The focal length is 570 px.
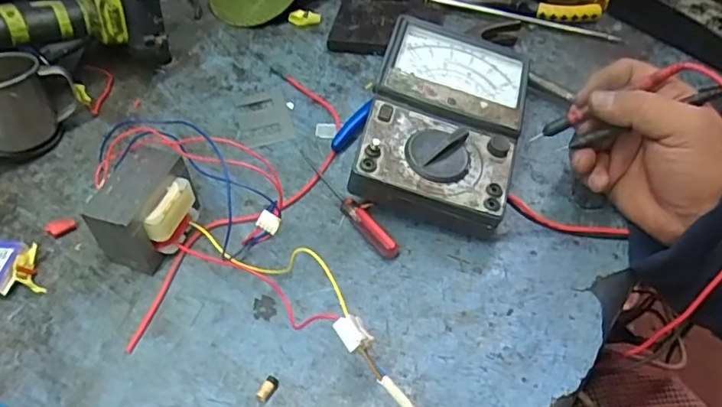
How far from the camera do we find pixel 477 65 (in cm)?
46.5

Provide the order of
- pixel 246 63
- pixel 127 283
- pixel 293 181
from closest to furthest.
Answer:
1. pixel 127 283
2. pixel 293 181
3. pixel 246 63

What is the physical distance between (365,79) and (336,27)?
0.252ft

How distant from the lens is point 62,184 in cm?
45.4

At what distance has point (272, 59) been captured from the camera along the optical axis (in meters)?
0.556

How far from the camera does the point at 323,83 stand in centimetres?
53.0

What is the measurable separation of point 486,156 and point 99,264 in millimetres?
287

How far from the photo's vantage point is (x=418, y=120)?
424 mm

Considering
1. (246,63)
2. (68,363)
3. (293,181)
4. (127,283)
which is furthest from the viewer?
(246,63)

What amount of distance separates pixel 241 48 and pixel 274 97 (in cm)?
8.5

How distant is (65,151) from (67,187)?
0.135ft

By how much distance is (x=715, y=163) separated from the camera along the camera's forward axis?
1.190 ft

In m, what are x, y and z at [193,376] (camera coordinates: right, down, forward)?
(-0.103, 0.107, 0.355)

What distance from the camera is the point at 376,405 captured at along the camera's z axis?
1.119ft

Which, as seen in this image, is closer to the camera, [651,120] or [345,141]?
[651,120]

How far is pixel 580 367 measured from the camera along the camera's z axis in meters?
0.351

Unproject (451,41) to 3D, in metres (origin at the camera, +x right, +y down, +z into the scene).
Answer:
(0.075, -0.134, 0.476)

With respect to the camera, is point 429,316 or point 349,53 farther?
point 349,53

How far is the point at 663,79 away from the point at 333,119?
0.827 feet

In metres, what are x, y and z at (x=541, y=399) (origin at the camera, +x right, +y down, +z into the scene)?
(0.107, 0.116, 0.339)

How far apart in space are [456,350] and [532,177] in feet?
0.545

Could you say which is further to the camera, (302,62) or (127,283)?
(302,62)

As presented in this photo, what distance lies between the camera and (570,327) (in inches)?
14.61
